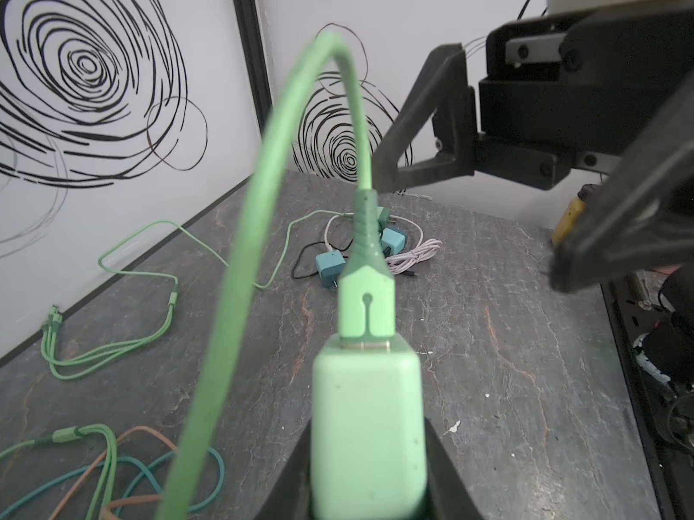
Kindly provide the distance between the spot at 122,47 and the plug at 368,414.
603 mm
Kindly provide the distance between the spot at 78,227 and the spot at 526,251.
707 mm
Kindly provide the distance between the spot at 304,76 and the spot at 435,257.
452 mm
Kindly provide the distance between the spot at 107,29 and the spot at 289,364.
497 mm
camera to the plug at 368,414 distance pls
64 mm
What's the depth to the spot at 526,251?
489 mm
